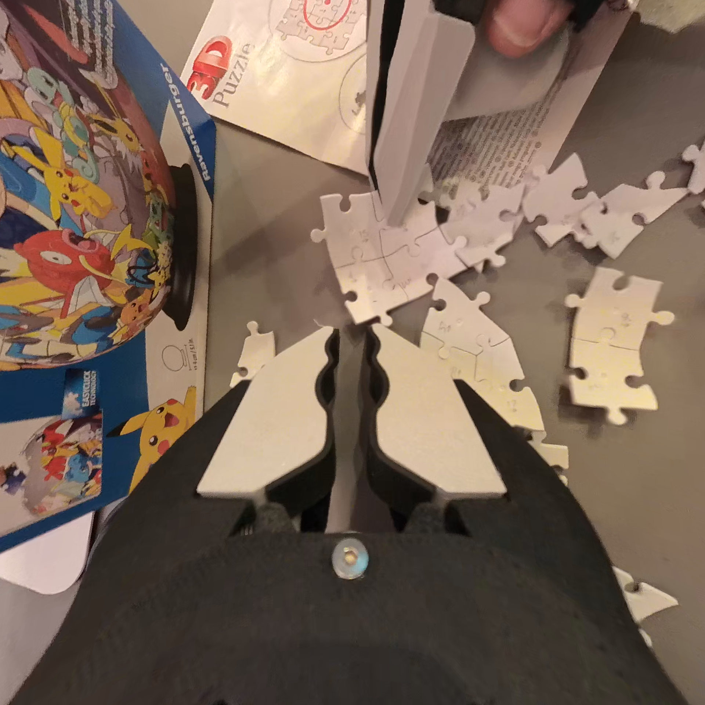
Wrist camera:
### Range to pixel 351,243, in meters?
Approximately 0.141m.

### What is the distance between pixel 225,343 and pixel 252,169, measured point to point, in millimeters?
Approximately 98mm.

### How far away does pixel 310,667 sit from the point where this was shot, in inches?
Approximately 1.5in.

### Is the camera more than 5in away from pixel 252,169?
Yes.

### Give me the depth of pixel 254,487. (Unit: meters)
Approximately 0.063m.

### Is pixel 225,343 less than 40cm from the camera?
Yes.

